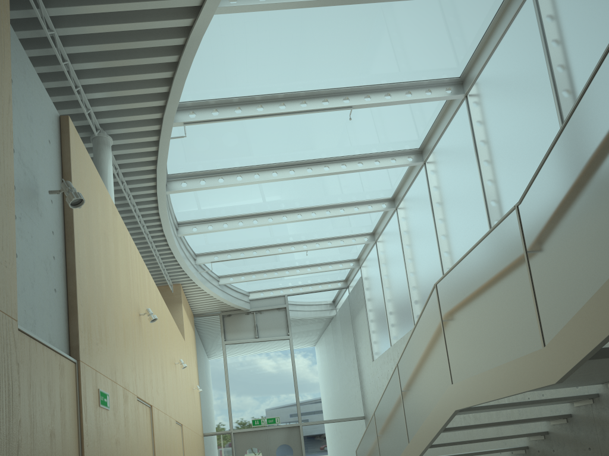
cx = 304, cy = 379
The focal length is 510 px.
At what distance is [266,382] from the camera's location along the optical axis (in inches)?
582

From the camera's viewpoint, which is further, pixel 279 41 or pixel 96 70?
pixel 279 41

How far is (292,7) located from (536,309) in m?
4.17

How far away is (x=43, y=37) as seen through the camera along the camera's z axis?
15.7ft

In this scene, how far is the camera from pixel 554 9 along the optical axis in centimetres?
519

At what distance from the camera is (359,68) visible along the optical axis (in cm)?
655

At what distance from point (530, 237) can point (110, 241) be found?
13.0ft

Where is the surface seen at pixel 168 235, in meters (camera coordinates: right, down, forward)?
(-2.46, -2.60, 9.14)

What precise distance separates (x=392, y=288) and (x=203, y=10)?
7.39 m

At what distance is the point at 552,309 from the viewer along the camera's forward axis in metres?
3.16

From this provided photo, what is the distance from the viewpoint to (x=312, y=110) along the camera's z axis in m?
6.86

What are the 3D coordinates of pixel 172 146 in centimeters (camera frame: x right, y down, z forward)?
(-194, -343, 744)

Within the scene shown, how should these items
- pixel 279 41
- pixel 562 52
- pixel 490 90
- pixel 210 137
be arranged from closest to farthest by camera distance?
pixel 562 52, pixel 279 41, pixel 490 90, pixel 210 137

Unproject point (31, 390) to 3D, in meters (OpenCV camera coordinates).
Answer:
(-1.60, 0.07, 2.96)

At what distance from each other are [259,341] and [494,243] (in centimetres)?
1153

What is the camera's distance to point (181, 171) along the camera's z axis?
8.13m

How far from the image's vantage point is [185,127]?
6635mm

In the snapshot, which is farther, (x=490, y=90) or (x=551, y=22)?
(x=490, y=90)

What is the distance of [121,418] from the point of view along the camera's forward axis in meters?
4.94

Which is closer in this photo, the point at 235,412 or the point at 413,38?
the point at 413,38

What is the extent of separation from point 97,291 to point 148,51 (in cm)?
263

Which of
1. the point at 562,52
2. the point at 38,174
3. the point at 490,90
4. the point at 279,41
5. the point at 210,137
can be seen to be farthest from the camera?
the point at 210,137

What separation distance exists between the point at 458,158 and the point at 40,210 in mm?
6209
